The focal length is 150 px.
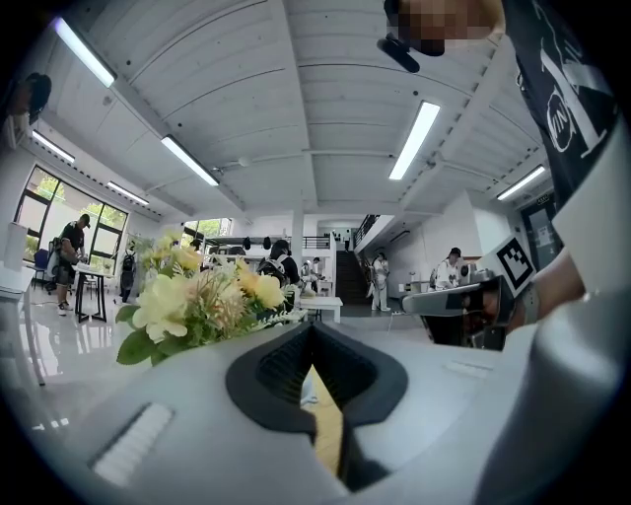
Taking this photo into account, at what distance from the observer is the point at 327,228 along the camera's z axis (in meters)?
5.833

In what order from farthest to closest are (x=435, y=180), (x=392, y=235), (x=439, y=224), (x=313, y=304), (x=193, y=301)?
(x=392, y=235) → (x=439, y=224) → (x=435, y=180) → (x=313, y=304) → (x=193, y=301)

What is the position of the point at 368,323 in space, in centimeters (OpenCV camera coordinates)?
(122.0, 158.7, 292.1)

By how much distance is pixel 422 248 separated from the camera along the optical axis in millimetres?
3988

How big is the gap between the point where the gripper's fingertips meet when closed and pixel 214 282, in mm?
98

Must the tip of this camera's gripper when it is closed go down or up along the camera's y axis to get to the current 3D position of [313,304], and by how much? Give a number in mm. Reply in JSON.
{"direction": "down", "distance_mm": 595}

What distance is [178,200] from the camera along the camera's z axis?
308.2 cm

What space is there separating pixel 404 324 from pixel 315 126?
159.87 inches

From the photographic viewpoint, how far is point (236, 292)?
0.433 ft

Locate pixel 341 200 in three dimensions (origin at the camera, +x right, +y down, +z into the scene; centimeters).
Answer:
(71.3, -119.0, 343.9)

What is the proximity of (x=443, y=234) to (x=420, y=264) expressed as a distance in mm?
1253

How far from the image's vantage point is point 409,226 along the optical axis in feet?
14.646

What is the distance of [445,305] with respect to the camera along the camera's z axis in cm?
14.0

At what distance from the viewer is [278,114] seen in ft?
4.709

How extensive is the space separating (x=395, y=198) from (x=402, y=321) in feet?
9.357

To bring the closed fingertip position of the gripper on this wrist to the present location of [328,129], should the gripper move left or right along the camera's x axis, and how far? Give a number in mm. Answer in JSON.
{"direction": "right", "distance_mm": 218}

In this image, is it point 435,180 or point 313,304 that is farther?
point 435,180

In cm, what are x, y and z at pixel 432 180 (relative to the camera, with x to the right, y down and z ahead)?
(242.2, -139.3, 235.1)

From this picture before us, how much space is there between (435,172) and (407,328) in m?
3.158

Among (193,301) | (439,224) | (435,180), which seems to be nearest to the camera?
(193,301)

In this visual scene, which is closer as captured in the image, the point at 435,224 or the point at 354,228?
the point at 435,224

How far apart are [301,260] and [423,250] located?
375.2cm

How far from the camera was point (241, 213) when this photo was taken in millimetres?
3712

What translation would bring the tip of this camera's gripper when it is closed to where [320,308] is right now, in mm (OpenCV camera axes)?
(97, 636, 1574)

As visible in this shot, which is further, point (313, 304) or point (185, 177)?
point (185, 177)

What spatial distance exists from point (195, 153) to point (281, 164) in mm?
1491

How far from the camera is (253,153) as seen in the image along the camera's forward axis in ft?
6.689
